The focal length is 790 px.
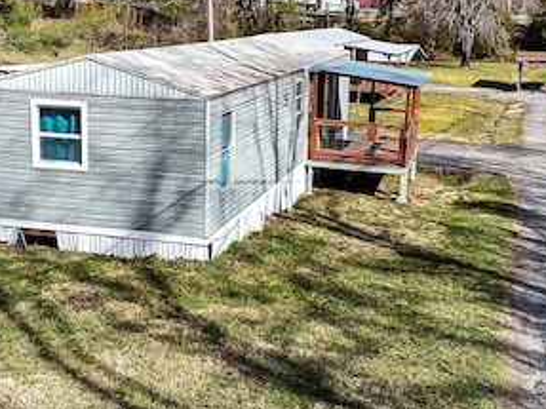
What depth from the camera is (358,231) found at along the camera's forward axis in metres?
13.8

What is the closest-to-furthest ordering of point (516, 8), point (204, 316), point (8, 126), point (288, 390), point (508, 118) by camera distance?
point (288, 390), point (204, 316), point (8, 126), point (508, 118), point (516, 8)

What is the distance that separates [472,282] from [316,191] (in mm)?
6102

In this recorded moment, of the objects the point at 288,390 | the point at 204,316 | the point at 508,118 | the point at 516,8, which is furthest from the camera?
the point at 516,8

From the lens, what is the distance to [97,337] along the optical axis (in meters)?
8.72

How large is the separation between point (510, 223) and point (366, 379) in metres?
7.29

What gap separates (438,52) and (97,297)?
41.6m

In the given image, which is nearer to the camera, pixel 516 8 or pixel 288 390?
pixel 288 390

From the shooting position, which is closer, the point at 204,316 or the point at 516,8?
the point at 204,316

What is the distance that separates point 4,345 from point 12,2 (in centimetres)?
1536

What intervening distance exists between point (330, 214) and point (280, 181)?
1.13 meters

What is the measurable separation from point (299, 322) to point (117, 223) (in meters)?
3.36

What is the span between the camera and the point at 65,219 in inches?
454

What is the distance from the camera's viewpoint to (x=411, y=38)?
4674 cm

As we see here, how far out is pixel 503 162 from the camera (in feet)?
65.3

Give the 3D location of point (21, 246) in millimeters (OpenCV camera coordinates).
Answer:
(-3798, 632, 11808)

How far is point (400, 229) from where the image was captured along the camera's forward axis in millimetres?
13947

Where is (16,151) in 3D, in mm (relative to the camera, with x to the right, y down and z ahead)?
(-3780, -781, 11400)

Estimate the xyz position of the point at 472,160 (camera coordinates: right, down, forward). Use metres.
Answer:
(4.99, -1.11, 19.95)

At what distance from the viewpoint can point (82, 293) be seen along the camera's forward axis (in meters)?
9.98

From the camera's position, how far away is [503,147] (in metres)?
22.0

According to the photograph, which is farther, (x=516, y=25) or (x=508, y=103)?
(x=516, y=25)

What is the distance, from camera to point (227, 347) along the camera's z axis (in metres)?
8.72
